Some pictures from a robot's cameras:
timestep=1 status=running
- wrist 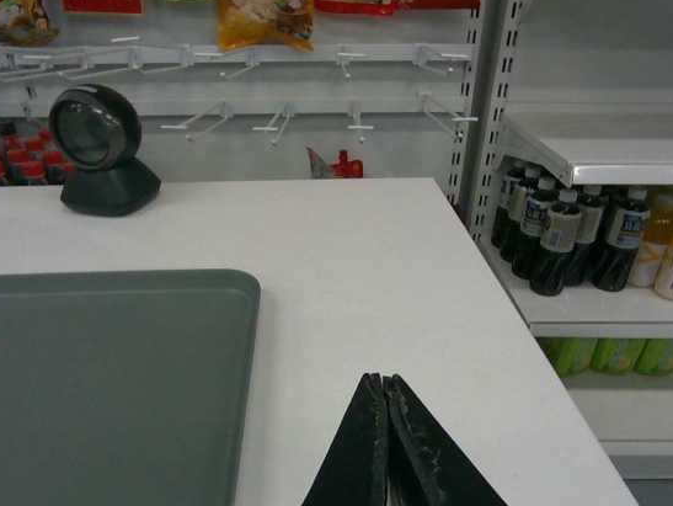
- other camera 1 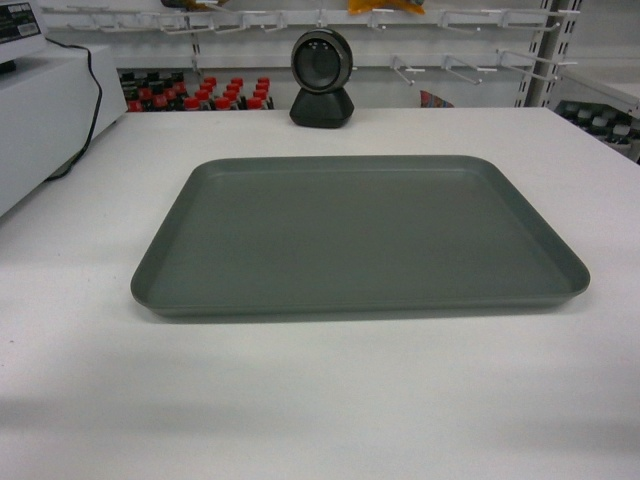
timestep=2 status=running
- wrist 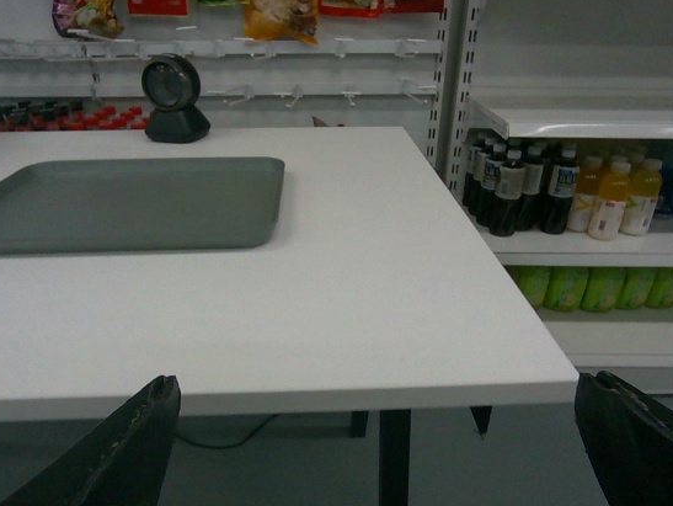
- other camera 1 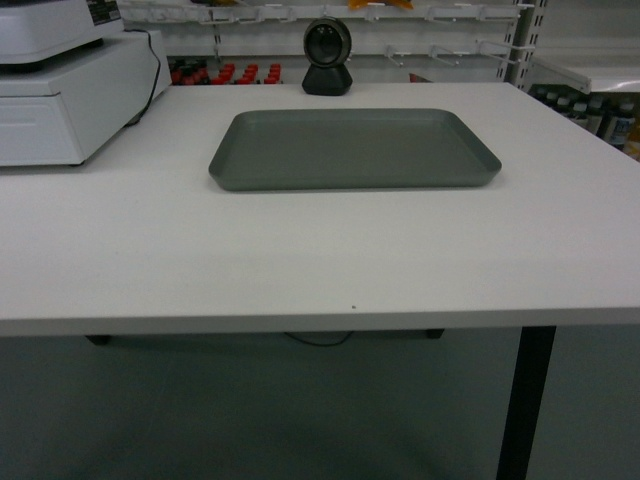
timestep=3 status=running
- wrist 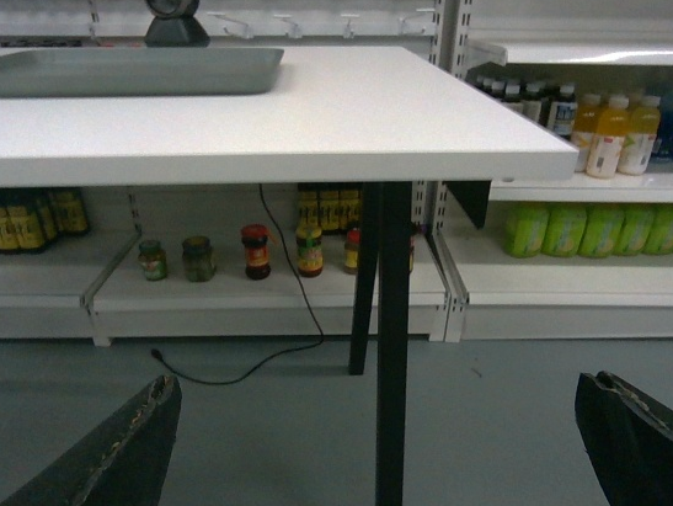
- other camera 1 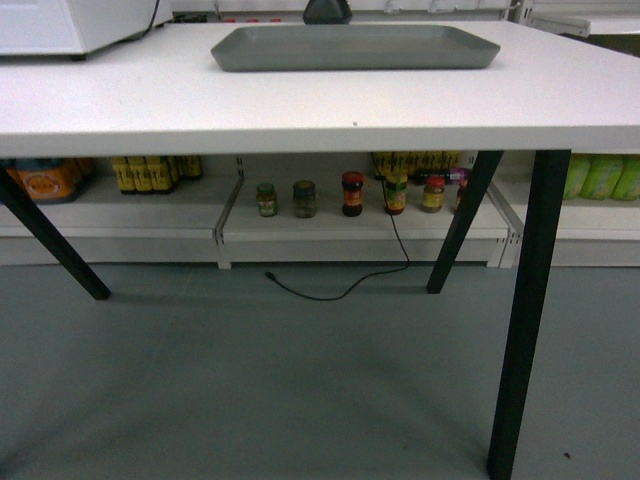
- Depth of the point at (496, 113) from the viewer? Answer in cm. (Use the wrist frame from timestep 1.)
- 106 cm
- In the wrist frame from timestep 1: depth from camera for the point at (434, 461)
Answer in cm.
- 7 cm
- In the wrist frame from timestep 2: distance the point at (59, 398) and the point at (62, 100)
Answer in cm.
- 124 cm
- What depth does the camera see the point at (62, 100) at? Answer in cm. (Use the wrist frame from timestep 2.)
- 130 cm
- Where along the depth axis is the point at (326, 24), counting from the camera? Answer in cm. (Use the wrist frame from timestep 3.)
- 130 cm
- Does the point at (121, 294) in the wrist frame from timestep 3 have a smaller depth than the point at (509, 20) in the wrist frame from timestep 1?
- Nope
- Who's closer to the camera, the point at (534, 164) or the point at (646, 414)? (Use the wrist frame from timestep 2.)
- The point at (646, 414)
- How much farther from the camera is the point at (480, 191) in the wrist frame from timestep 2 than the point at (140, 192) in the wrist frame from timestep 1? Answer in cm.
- 72 cm
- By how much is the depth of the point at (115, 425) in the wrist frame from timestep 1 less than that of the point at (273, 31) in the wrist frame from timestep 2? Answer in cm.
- 92 cm
